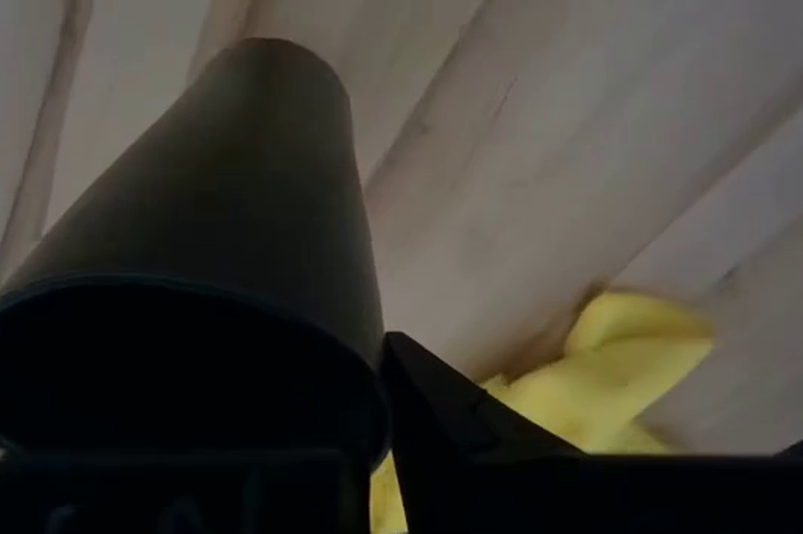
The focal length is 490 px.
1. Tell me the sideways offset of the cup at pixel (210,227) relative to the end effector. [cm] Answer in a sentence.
The lateral move that lines the hand up with the cup at pixel (210,227) is 3.1 cm left.
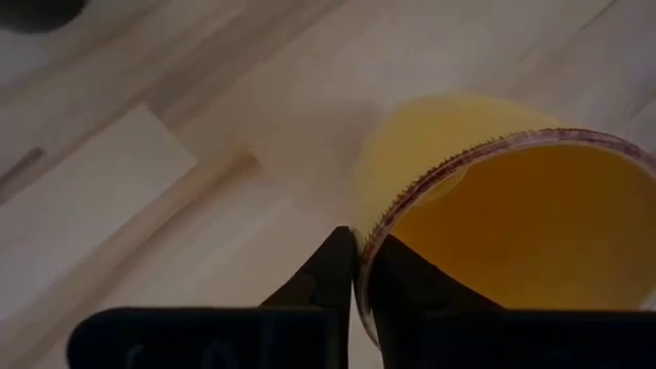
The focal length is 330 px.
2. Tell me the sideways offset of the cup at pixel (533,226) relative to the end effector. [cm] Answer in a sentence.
The lateral move that lines the hand up with the cup at pixel (533,226) is 6.9 cm right.
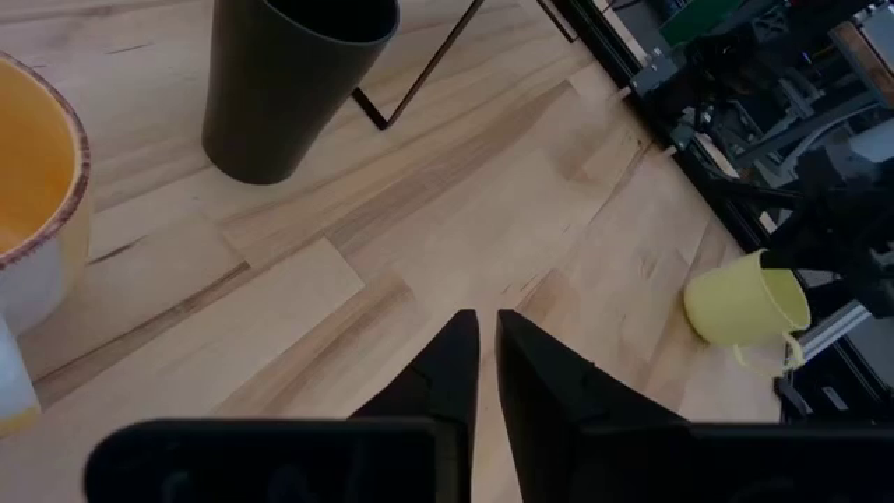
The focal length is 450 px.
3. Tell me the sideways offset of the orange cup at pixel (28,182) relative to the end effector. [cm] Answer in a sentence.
The lateral move that lines the hand up with the orange cup at pixel (28,182) is 17.1 cm left.
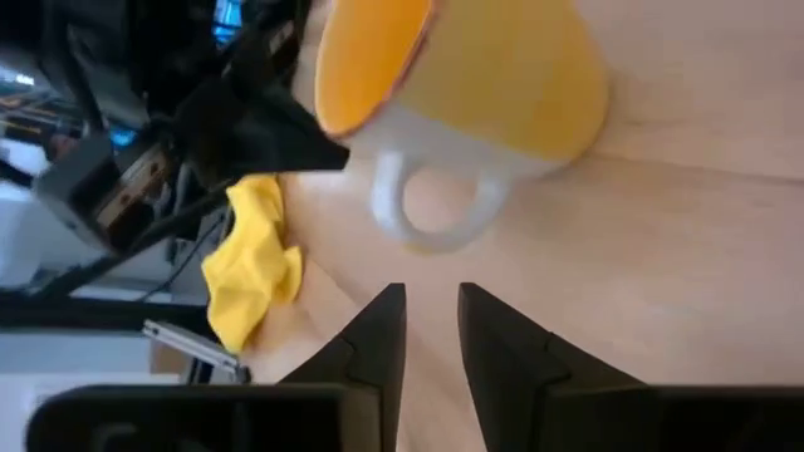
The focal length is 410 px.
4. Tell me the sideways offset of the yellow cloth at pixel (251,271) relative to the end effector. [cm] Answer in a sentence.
The lateral move that lines the hand up with the yellow cloth at pixel (251,271) is 16.2 cm left.
